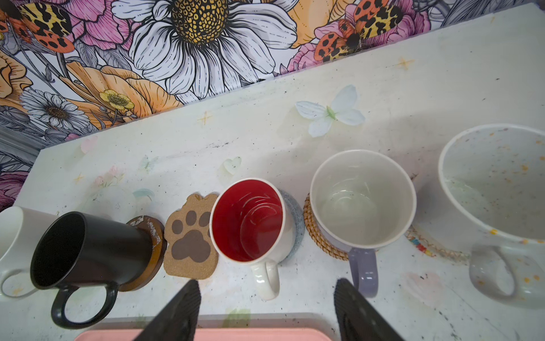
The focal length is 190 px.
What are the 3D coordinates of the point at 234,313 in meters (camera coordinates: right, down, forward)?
(-0.042, 0.161, 0.244)

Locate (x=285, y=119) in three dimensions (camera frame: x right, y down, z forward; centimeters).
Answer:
(3.2, -9.7, 34.2)

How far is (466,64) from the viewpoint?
29.1 cm

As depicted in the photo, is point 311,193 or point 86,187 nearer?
point 311,193

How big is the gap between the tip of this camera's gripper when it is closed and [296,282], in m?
0.165

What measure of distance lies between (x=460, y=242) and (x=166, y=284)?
35.1 centimetres

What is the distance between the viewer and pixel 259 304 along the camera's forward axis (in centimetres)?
24.1

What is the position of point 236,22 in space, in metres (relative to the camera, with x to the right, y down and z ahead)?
(-0.052, -0.248, 0.327)

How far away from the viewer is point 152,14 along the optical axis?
0.310m

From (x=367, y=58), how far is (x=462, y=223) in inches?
12.33

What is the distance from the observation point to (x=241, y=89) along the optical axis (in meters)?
0.408

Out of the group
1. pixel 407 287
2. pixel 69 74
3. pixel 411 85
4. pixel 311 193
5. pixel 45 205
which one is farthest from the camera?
pixel 45 205

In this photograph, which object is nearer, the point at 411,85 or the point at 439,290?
the point at 439,290

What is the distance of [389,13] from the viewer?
33.2cm

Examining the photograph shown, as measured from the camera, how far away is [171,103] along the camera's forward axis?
463mm

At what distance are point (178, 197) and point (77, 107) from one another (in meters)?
0.372

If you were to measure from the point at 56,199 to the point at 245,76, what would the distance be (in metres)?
0.496

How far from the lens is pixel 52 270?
237 millimetres

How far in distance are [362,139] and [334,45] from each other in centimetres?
20.3

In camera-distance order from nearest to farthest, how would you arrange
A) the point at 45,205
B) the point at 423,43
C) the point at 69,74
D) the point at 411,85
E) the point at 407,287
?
the point at 407,287, the point at 411,85, the point at 423,43, the point at 69,74, the point at 45,205

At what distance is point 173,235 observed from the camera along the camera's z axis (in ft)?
1.002

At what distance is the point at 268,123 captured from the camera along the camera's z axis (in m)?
0.350

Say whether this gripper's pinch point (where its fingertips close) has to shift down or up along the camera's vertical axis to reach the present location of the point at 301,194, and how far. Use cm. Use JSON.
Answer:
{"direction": "up", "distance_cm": 2.8}

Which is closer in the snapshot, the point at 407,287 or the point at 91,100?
the point at 407,287

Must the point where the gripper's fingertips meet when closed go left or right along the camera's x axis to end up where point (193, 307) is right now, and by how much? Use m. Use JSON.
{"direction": "left", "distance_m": 0.034}

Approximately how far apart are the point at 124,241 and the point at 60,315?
0.284 feet

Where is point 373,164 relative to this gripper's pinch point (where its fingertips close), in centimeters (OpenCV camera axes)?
(10.5, -6.4, 9.6)
